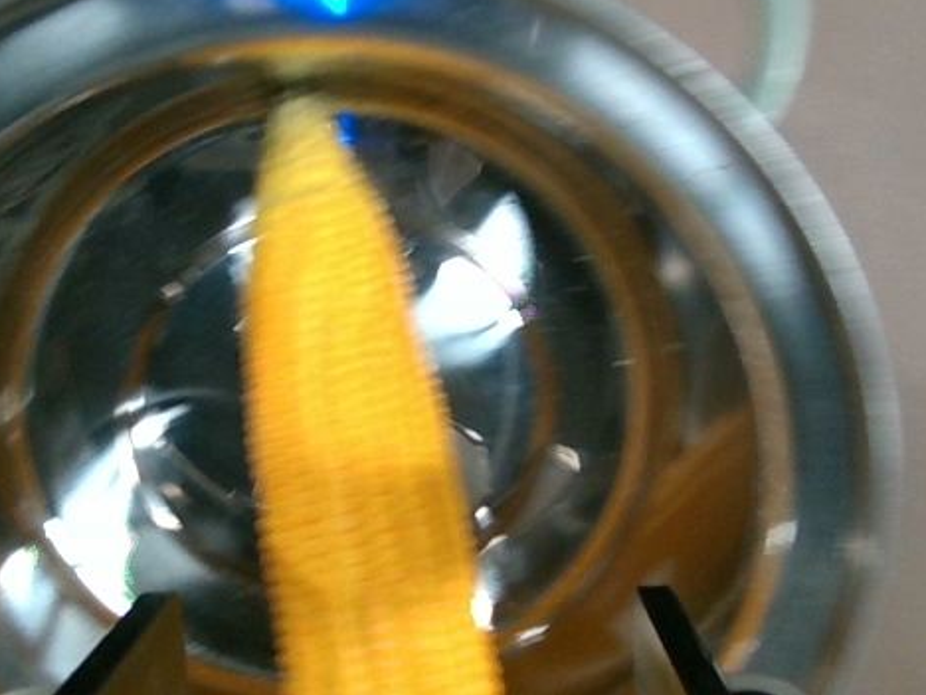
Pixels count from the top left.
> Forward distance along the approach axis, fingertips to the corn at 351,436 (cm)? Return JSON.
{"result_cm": 3.4}
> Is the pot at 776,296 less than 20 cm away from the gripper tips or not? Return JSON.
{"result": true}
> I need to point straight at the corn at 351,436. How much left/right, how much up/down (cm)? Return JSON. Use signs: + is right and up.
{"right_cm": -1.7, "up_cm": 2.6}
